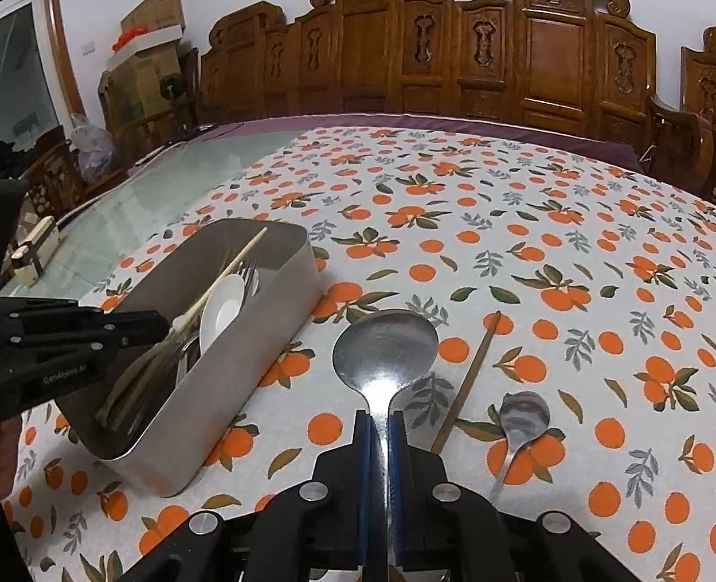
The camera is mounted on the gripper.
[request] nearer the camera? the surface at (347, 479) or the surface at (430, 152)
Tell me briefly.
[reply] Going with the surface at (347, 479).
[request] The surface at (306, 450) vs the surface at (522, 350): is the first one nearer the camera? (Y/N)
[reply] Y.
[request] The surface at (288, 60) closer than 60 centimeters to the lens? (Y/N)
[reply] N.
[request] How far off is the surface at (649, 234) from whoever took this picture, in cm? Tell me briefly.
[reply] 29.8 centimeters, roughly.
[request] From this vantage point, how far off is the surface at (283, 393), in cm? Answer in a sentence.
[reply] I'd estimate 21.3 centimeters.
